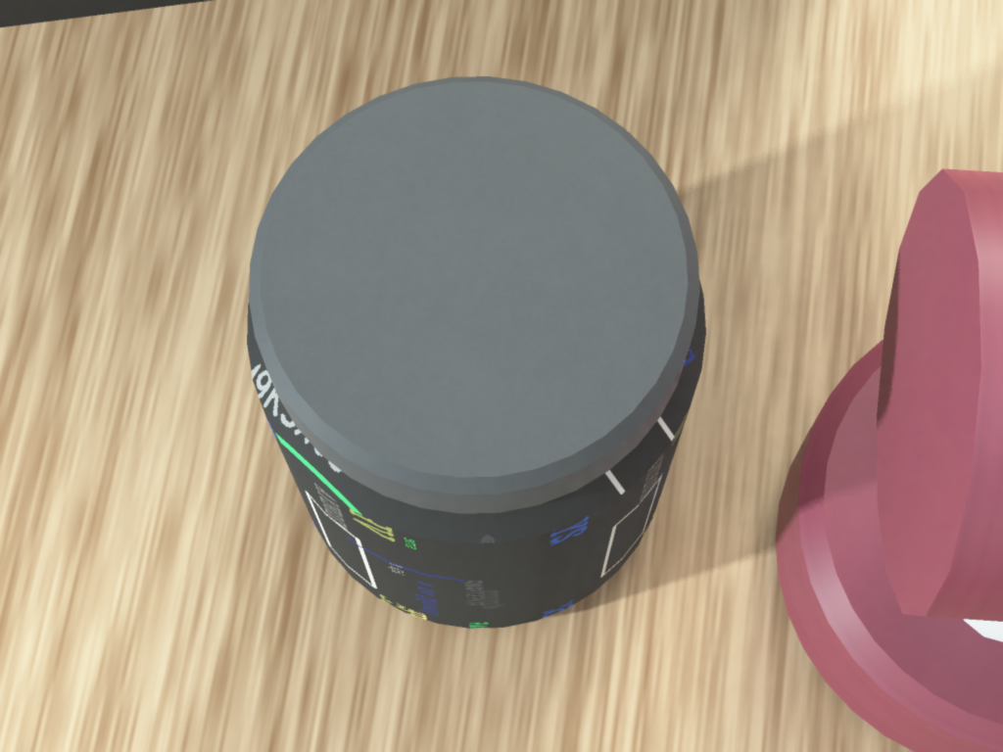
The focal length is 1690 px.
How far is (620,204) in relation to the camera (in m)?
0.254

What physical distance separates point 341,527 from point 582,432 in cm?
5.7

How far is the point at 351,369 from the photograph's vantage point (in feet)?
0.806

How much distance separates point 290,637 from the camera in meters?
0.331

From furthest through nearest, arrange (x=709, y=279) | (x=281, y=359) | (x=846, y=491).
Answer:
(x=709, y=279) → (x=846, y=491) → (x=281, y=359)

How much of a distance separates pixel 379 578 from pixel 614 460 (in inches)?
2.76

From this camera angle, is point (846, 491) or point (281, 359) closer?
point (281, 359)

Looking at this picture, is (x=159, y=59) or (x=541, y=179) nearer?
(x=541, y=179)

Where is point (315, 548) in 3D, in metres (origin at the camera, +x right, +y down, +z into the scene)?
(-0.037, 0.034, 0.336)

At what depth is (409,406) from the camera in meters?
0.244

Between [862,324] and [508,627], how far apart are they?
9.7 cm

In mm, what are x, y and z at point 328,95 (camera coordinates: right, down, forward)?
(-38, -61, 369)

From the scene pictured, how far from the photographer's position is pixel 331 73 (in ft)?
1.216

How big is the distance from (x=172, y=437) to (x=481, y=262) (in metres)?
0.116

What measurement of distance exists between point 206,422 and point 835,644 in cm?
13.3

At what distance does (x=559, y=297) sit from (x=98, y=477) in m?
0.133

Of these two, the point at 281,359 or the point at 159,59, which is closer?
the point at 281,359

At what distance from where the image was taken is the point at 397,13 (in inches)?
14.78

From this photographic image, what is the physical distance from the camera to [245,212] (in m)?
0.360

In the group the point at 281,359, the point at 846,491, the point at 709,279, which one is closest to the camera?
the point at 281,359

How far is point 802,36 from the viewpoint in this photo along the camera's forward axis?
1.224 feet

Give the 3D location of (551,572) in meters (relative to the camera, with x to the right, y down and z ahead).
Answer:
(0.009, 0.033, 0.288)

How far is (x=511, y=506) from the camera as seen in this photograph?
0.250 meters
